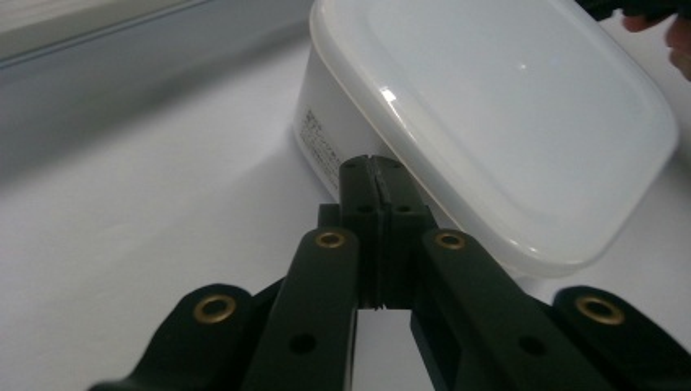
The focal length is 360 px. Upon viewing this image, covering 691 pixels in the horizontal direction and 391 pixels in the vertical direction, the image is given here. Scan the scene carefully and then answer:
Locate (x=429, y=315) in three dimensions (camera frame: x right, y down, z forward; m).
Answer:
(0.018, 0.025, 0.075)

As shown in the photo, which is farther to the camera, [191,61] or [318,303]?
[191,61]

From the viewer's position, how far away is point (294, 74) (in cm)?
17.0

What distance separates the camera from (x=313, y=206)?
0.14 m

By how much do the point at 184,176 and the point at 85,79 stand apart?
0.182 feet

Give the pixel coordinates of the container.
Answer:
[489,105]

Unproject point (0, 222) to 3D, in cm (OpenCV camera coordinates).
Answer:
(-10.5, 0.8, 10.7)

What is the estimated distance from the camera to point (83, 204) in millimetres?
116

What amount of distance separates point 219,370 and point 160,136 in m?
0.11

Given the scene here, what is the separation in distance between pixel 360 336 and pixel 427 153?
7.2 cm

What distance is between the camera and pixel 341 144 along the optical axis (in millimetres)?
120

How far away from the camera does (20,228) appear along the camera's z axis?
10.7 centimetres

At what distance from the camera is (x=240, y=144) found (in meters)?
0.14

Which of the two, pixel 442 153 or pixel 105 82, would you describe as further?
pixel 105 82

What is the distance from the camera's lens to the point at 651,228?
0.21 meters

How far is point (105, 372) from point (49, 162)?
0.07m

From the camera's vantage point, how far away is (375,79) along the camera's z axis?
110 mm
